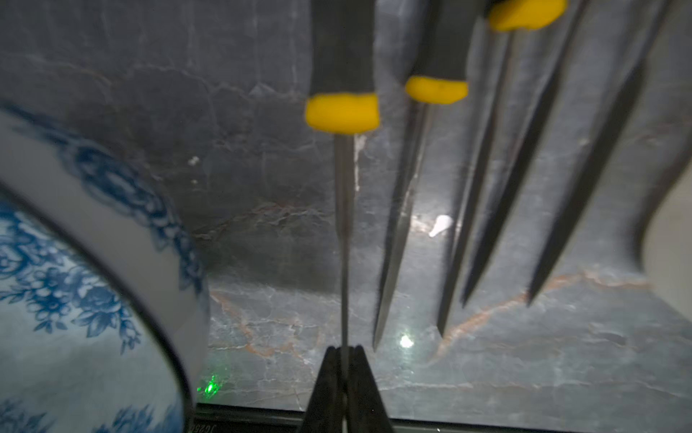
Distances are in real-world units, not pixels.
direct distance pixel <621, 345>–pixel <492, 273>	95 mm.
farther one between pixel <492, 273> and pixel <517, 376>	Pixel <517, 376>.
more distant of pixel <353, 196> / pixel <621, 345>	Pixel <621, 345>.
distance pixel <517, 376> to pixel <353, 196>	145 mm.
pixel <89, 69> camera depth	76 mm.
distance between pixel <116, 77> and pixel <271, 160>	53 mm.
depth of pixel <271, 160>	88 mm.
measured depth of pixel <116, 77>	77 mm.
